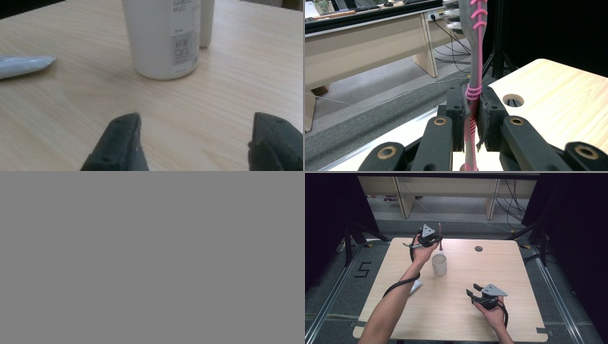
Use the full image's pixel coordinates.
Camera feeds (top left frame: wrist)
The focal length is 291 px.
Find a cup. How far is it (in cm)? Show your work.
Pixel: (164, 19)
Opposite edges: (126, 20), (199, 20)
Span in pixels = 199 - 126 = 73 px
True span: about 6.6 cm
Depth = focal length * true span / span in pixels = 291 * 6.6 / 73 = 26.3 cm
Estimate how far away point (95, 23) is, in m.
0.427
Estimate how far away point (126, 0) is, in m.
0.250
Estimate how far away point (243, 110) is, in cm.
24.7
